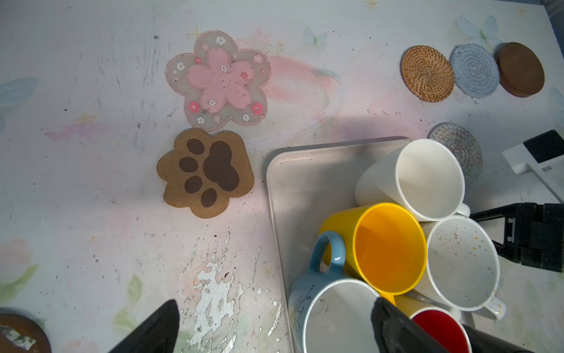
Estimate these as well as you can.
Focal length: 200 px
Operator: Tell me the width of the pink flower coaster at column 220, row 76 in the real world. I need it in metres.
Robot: About 0.144 metres.
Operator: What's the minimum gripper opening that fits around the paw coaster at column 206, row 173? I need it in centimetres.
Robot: About 11.2 centimetres.
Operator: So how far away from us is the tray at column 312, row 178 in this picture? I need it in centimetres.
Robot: About 29.7 centimetres.
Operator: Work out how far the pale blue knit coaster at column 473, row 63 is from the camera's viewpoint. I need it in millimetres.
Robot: About 391 millimetres.
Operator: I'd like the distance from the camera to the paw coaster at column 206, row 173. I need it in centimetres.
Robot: About 27.3 centimetres.
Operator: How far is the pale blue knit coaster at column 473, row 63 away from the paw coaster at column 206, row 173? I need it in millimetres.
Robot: About 542 millimetres.
